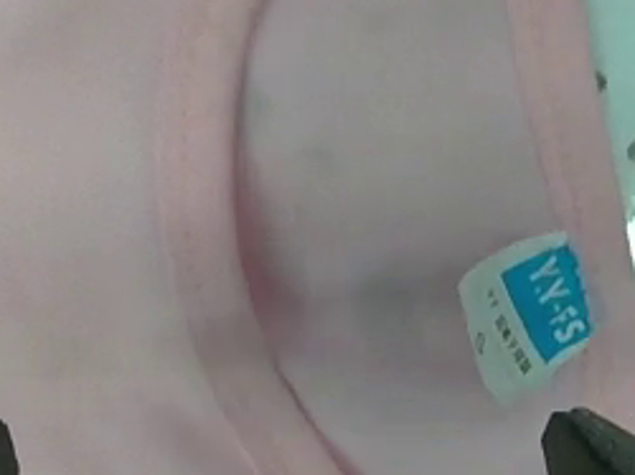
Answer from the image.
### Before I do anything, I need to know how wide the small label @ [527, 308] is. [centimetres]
2.1 cm

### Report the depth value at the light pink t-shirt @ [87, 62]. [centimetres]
18.0 cm

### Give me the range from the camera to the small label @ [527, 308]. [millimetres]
187 mm

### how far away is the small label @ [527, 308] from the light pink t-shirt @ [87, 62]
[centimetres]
9.2 cm

